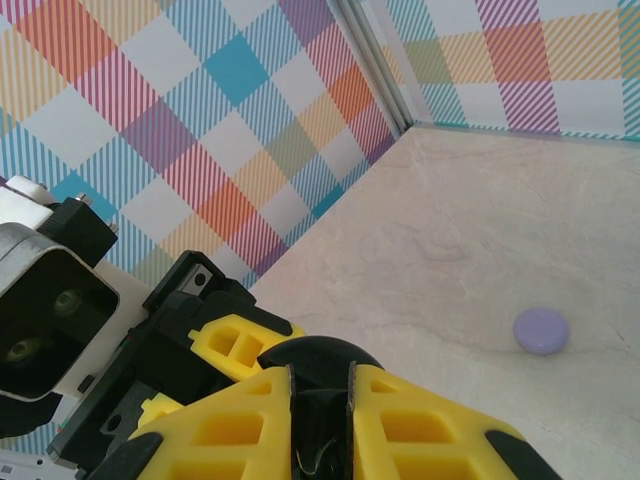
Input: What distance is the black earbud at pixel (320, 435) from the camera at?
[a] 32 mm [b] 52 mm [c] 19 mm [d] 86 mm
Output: d
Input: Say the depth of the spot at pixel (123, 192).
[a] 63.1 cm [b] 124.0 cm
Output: a
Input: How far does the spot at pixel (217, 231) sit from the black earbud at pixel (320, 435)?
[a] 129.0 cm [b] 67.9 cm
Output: b
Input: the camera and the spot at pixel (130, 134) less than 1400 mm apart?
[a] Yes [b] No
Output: a
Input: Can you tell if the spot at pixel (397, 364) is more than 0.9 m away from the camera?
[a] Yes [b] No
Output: b
